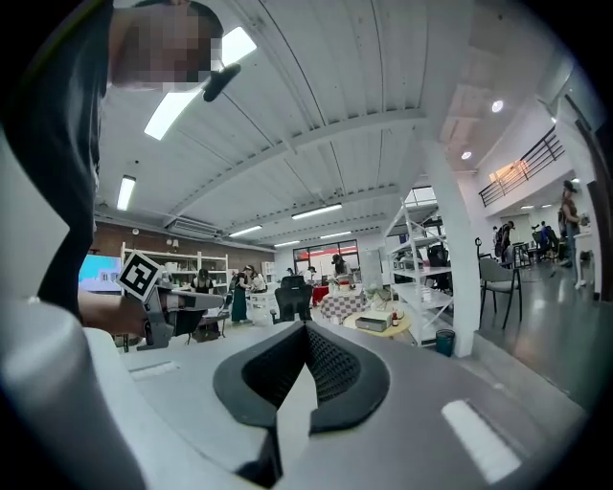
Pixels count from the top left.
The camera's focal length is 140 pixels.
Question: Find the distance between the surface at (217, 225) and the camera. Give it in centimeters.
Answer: 404.2

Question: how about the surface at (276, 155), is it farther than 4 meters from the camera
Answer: No

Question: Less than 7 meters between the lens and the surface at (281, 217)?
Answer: Yes

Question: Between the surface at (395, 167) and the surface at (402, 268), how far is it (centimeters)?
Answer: 191.0

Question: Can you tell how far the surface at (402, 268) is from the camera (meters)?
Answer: 2.389

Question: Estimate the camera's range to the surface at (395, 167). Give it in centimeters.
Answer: 224.4

